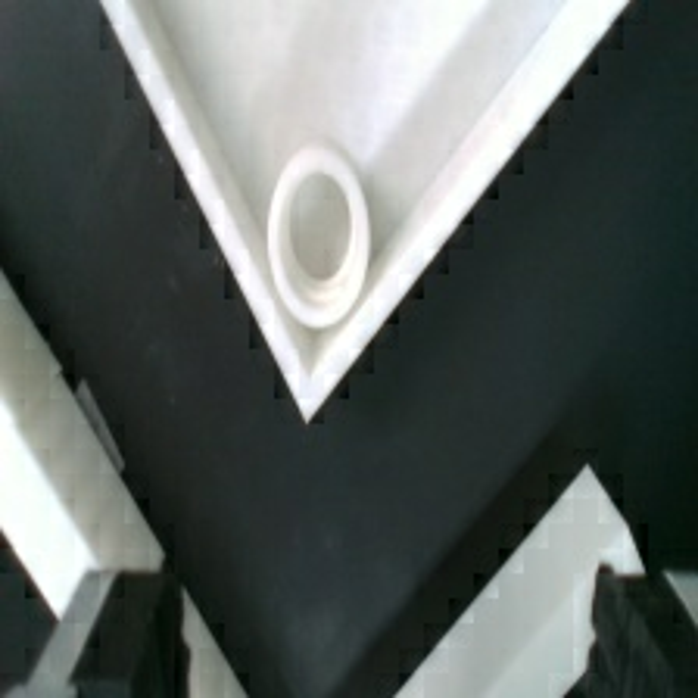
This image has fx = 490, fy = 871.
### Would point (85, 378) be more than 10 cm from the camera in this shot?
yes

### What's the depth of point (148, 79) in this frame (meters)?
0.137 m

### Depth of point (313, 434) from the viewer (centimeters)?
19.6 cm

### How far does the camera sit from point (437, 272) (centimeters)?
18.6 cm

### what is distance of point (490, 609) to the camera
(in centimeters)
19.5 cm

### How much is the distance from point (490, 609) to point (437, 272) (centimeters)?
7.8 cm

